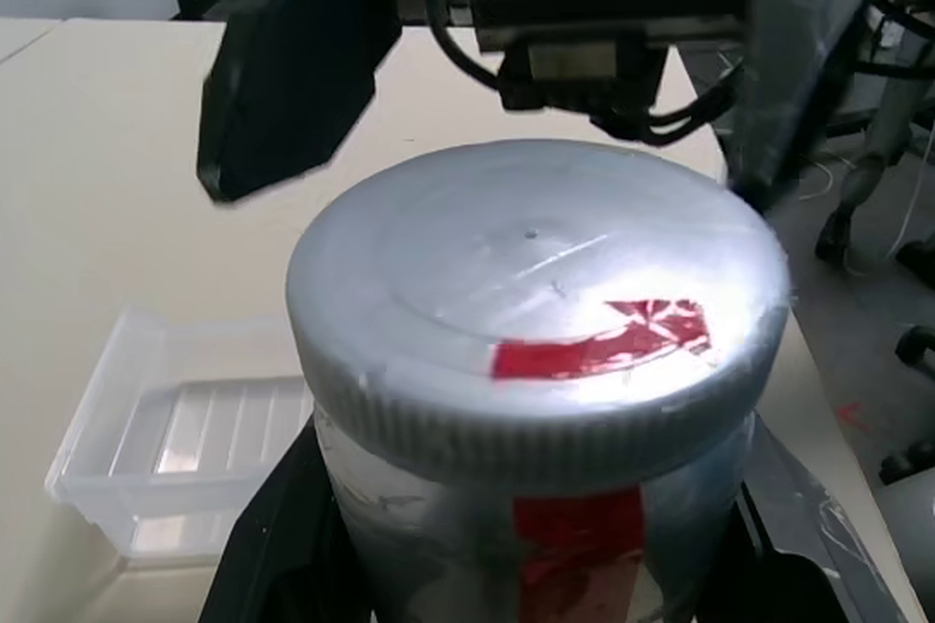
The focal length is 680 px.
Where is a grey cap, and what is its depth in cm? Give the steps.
Pixel: (535, 315)
Endpoints: (291, 316), (784, 316)
Span in pixels = 784 − 291 = 493 px
Actual span ≈ 5.1 cm
Distance = focal length × actual span ÷ span in pixels = 680 × 5.1 ÷ 493 = 7.0 cm
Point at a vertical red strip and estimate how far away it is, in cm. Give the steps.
Pixel: (578, 577)
Endpoints: (522, 582), (637, 578)
Span in pixels = √((637 − 522)² + (582 − 578)²) = 115 px
Actual span ≈ 1.3 cm
Distance = focal length × actual span ÷ span in pixels = 680 × 1.3 ÷ 115 = 7.7 cm
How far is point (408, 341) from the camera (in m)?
0.067
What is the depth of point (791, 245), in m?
1.479
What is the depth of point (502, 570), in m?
0.072
